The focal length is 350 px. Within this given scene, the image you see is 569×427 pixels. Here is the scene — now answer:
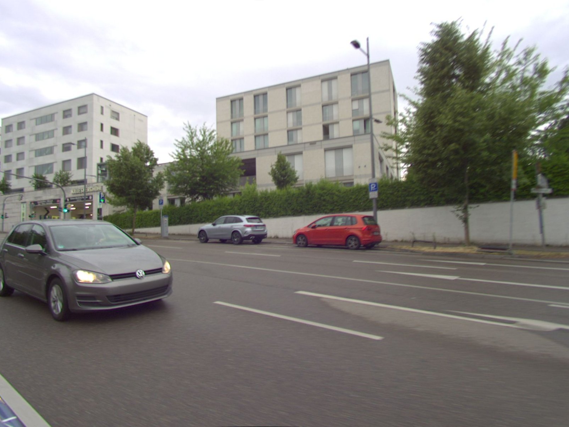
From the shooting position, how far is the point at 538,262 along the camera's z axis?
11.2 m

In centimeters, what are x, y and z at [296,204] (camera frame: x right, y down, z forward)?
(82, -62, 2556)

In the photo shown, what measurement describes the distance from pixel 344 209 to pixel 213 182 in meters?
15.8

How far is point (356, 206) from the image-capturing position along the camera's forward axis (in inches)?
908

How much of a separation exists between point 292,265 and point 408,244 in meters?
9.64

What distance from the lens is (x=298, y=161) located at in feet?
126

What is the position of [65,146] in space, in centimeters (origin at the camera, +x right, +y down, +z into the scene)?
(-3828, -1145, 5957)

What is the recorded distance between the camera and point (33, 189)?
55068mm

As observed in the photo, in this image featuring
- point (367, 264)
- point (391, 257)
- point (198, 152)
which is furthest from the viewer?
point (198, 152)

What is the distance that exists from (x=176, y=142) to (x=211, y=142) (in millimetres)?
3279

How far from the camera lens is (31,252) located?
578 cm

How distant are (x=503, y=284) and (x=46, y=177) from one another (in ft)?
235

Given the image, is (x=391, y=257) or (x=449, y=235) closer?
(x=391, y=257)

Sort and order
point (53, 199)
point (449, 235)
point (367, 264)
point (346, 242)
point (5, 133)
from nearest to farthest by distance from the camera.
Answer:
point (367, 264), point (346, 242), point (449, 235), point (53, 199), point (5, 133)

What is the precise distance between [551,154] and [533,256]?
7.80 m

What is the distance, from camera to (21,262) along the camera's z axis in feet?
18.6

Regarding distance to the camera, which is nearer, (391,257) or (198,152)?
(391,257)

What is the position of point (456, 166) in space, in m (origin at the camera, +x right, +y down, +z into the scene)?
(6.69, -1.78, 14.32)

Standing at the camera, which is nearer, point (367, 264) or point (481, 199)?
point (367, 264)

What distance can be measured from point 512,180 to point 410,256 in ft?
13.9

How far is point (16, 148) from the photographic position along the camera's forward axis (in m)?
64.7

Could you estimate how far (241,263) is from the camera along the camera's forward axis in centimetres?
1141

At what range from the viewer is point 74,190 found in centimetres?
5094
